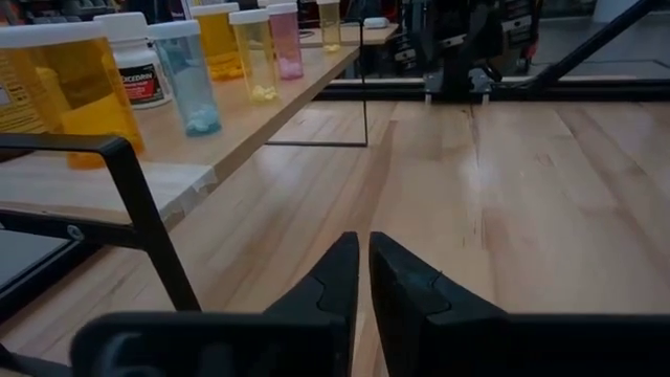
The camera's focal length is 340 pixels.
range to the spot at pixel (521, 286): 27.3cm
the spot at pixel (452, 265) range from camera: 30.0cm
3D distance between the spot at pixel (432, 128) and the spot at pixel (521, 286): 35.4cm
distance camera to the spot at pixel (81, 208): 13.9cm
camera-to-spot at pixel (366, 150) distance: 51.7cm
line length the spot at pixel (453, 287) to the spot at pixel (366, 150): 45.6cm
